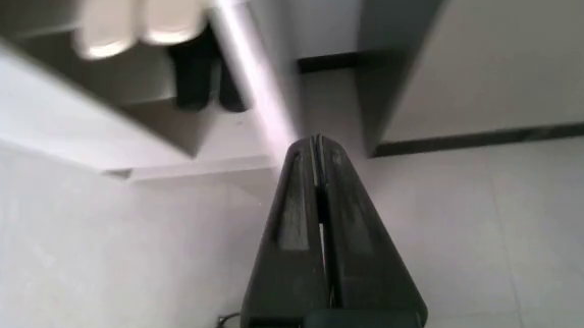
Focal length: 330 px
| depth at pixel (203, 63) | 0.609 m |
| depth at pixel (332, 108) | 0.966 m |
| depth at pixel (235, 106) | 0.622 m |
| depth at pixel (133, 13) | 0.393 m |
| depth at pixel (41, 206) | 0.980 m |
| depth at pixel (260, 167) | 0.925 m |
